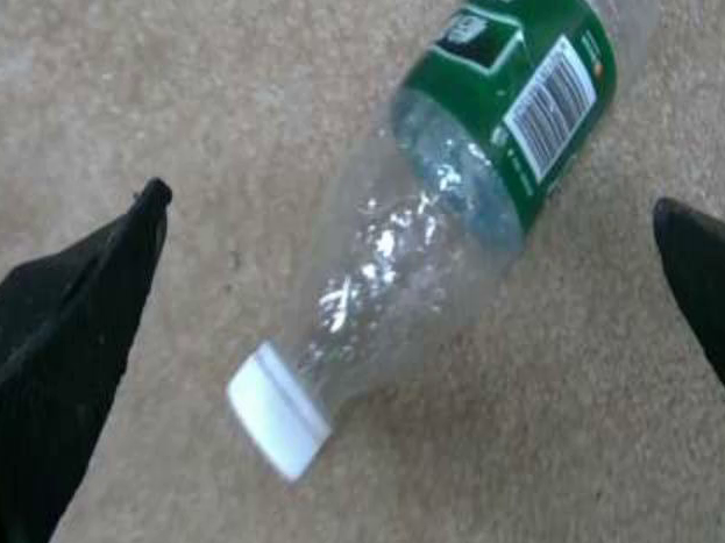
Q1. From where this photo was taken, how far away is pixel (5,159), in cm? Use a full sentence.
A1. Looking through the camera, pixel (5,159) is about 26.6 cm away.

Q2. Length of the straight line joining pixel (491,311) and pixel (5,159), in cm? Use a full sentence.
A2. From pixel (491,311) to pixel (5,159) it is 23.0 cm.

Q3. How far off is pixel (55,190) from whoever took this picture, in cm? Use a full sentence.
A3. From the lens, pixel (55,190) is about 25.7 cm away.

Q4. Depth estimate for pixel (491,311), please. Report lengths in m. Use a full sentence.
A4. Looking through the camera, pixel (491,311) is about 0.205 m away.

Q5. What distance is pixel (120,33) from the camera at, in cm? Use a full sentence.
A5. The camera is separated from pixel (120,33) by 27.8 cm.

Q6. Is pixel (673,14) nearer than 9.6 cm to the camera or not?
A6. no

